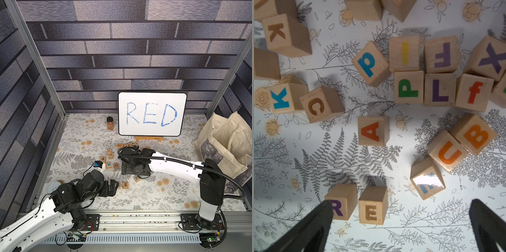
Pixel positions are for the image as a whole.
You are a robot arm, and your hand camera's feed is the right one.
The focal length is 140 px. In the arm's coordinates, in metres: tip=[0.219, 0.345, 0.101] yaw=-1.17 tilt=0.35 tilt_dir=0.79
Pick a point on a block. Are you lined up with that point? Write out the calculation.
Block: pixel (373, 131)
Where the gripper would land: (409, 158)
Gap right in the picture ~ -0.037 m
Gap up in the picture ~ 0.038 m
Picture right, in the arm's axes = (cos(yaw), sin(yaw)) = (cos(-1.17), sin(-1.17)) = (0.390, -0.921)
Picture up, in the arm's axes = (-sin(yaw), cos(yaw)) = (0.921, 0.390)
Move = gap right * picture right + gap up * picture up = -0.037 * (0.390, -0.921) + 0.038 * (0.921, 0.390) = (0.021, 0.049) m
Target = tip + move = (0.219, 0.345) + (0.021, 0.049) = (0.240, 0.394) m
Length of the move = sqrt(0.021**2 + 0.049**2) = 0.053 m
Lined up (within 0.02 m)? 0.053 >= 0.02, so no
